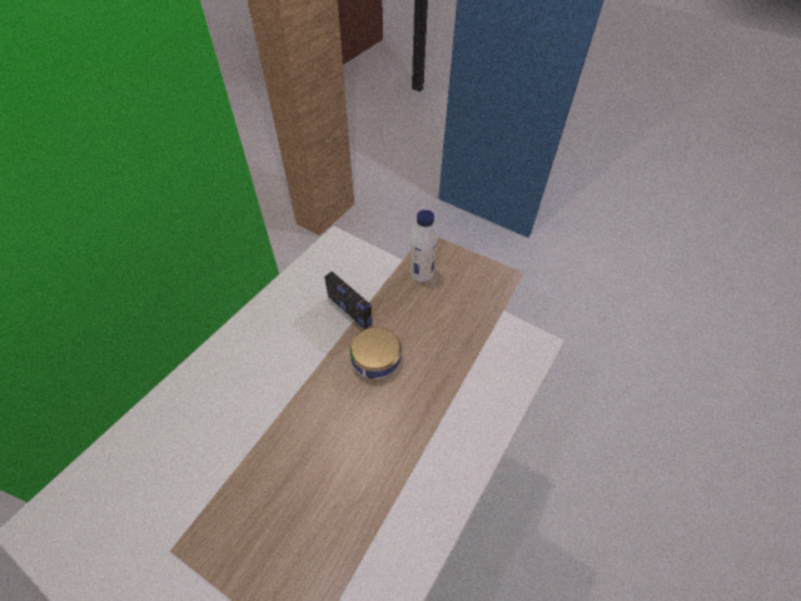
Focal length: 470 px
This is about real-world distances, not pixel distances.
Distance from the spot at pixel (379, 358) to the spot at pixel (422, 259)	20.7 centimeters
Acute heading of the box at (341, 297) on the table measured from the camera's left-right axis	46°
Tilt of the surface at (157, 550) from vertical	90°
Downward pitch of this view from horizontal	52°
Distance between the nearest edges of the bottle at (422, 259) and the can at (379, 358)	14.4 centimeters
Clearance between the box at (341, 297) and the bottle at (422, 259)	12.8 centimeters
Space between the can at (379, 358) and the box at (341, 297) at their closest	1.8 centimeters
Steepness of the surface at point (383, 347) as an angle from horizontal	0°
